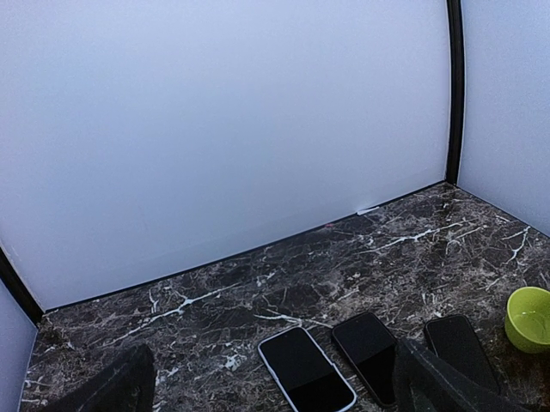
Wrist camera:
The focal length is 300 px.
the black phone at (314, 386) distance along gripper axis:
141 millimetres
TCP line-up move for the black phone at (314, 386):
Right: 55 millimetres, down: 250 millimetres
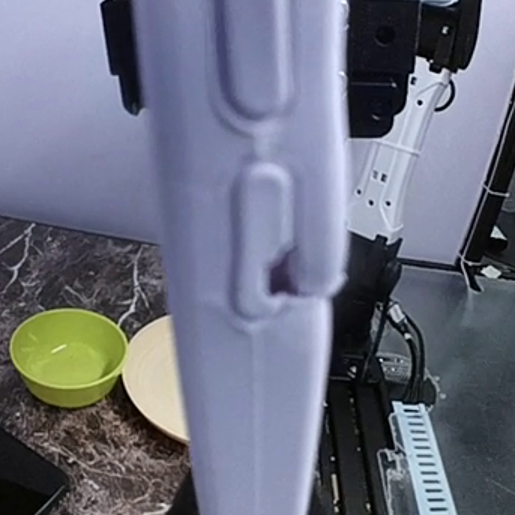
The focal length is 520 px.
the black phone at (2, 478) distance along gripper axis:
164 millimetres
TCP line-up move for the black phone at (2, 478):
Left: 195 millimetres, down: 254 millimetres
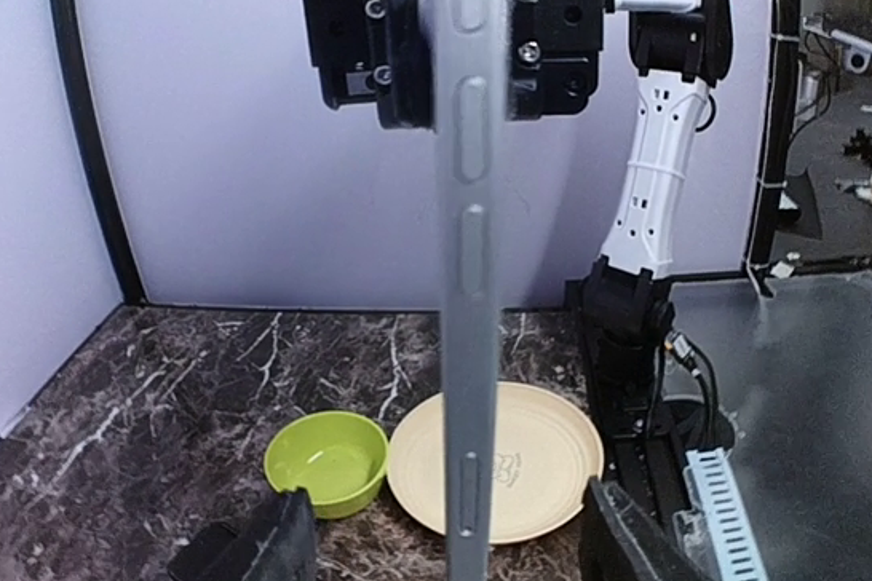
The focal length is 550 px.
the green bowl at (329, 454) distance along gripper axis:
295 millimetres
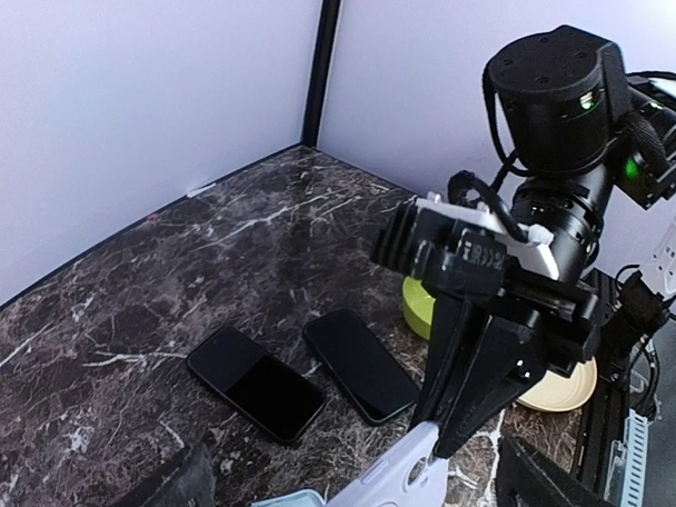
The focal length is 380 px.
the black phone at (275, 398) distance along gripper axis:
220 millimetres
